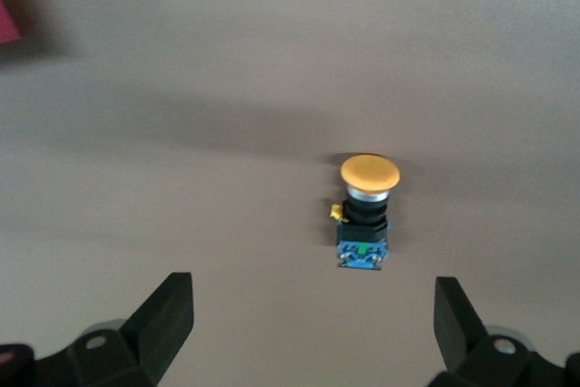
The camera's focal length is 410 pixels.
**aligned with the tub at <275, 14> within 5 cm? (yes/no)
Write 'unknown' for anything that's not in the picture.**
unknown

